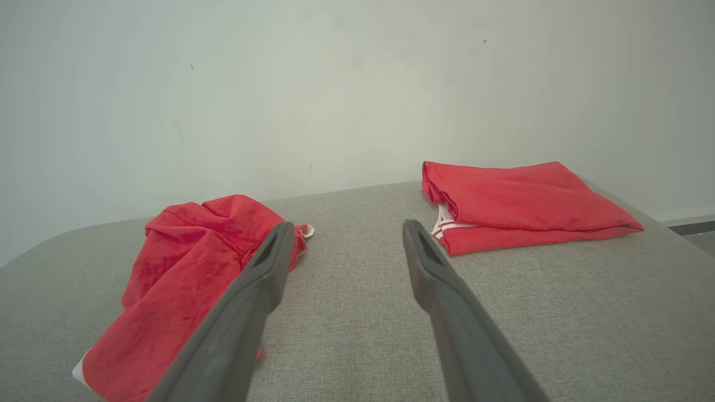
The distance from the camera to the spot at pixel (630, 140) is five hundred ninety-three millimetres.
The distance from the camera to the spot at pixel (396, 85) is five hundred fifty-three millimetres.
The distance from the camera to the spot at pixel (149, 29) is five hundred five millimetres.
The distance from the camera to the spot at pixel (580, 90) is five hundred forty-nine millimetres.
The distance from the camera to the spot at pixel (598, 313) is two hundred nineteen millimetres.
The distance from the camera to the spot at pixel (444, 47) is five hundred nineteen millimetres.
